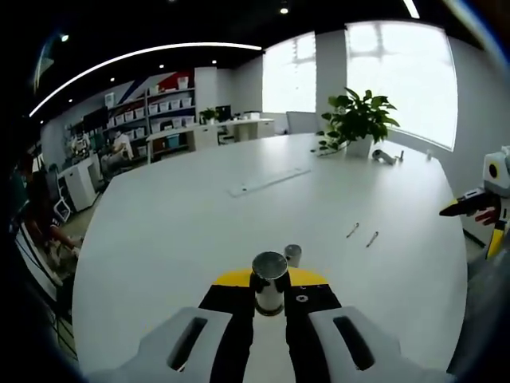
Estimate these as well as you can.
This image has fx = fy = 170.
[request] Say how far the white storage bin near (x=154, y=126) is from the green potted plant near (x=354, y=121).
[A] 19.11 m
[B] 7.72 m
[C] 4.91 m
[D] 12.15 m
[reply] C
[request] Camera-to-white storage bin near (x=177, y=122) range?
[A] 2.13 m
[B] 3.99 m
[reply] B
